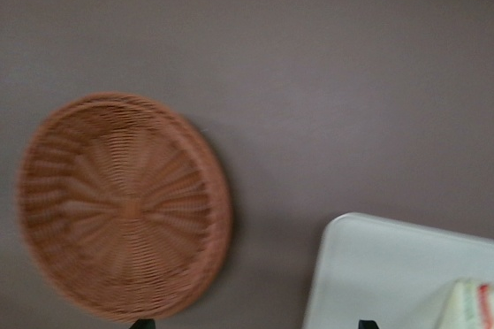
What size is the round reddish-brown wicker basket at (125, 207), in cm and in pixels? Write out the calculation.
Real size ≈ 28.7 cm
Opposite edges: (72, 102), (177, 311)
Size in pixels = √((177 − 72)² + (311 − 102)²) = 234 px
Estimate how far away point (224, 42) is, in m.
0.434
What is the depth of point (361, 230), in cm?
44.6
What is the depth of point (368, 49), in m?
0.414
